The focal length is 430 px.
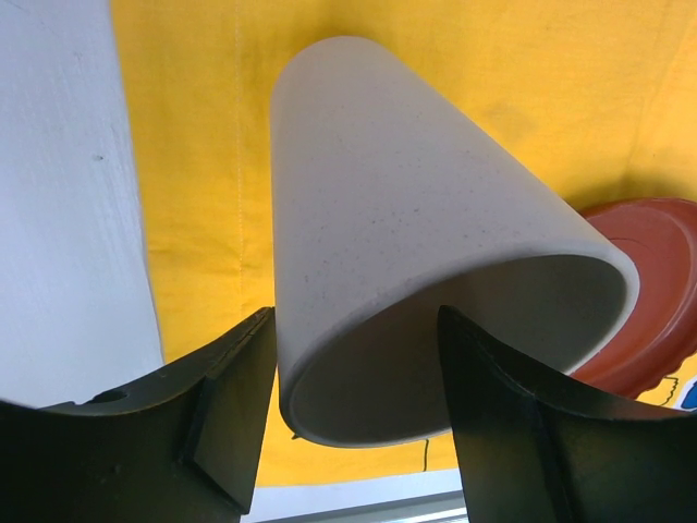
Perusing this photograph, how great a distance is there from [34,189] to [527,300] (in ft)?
0.675

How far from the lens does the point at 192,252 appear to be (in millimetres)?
211

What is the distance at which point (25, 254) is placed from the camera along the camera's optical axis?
0.197 m

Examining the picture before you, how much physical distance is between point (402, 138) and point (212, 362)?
2.91 inches

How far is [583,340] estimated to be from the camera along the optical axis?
0.409ft

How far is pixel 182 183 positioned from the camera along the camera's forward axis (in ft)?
0.633

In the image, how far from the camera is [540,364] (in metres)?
0.093

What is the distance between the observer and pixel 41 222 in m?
0.191

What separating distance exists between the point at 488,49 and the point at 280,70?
92mm

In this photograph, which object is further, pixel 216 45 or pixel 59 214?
pixel 59 214

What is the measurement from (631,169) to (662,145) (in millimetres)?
19

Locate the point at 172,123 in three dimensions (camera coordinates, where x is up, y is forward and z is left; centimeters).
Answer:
(5.9, 18.0, 7.7)

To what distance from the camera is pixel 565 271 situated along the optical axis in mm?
123

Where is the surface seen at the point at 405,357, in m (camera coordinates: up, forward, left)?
(-0.034, 0.150, -0.018)

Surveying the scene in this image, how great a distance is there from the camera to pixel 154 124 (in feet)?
0.586

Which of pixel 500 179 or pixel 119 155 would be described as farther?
pixel 119 155

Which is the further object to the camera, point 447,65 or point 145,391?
point 447,65

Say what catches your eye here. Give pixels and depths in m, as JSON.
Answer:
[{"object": "grey cup", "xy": [414, 218], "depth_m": 0.093}]
